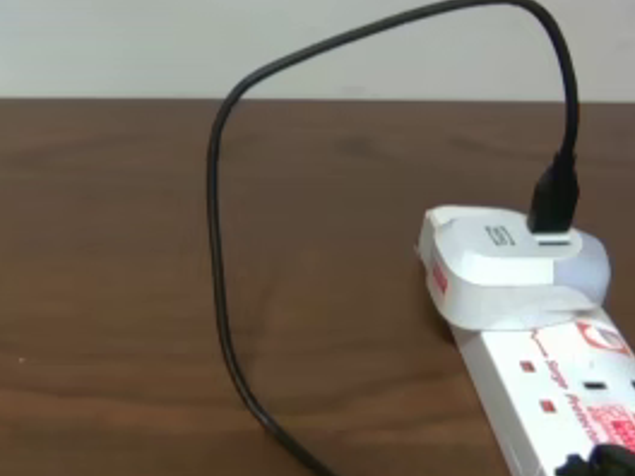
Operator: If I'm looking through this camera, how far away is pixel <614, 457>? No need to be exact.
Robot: 4 inches.
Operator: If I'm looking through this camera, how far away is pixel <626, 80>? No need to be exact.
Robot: 25 inches.
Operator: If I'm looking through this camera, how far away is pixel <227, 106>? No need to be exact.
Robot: 22 inches.
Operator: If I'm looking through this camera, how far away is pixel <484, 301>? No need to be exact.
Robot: 14 inches.
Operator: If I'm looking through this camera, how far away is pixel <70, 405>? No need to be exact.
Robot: 12 inches.
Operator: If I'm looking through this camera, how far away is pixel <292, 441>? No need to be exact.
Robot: 12 inches.
